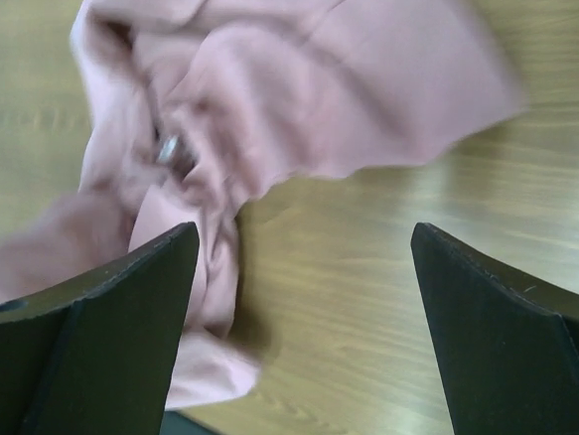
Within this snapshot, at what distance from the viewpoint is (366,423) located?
302mm

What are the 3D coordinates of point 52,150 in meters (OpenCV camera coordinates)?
(-0.265, -0.076, 0.442)

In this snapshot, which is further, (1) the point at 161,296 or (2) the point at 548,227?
(2) the point at 548,227

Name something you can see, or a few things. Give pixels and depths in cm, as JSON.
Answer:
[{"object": "pink cloth", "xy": [299, 88], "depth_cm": 26.5}]

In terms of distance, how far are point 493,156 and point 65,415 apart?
239 mm

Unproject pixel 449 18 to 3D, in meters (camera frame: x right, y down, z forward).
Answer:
(0.097, -0.121, 0.230)

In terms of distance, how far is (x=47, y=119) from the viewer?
438 mm

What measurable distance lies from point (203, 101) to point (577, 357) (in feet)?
0.933

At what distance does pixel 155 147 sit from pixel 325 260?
0.167 m

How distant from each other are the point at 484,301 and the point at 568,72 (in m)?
0.186

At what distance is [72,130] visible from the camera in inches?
16.51

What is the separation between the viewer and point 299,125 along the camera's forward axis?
0.267 metres

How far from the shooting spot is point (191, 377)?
12.86 inches

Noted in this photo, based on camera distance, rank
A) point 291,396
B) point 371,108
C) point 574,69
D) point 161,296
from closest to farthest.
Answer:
point 161,296, point 574,69, point 371,108, point 291,396

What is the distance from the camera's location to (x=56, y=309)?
7.2 cm

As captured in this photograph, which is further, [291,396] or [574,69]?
[291,396]

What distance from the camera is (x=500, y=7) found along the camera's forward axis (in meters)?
0.217

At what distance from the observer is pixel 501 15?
21.8 cm
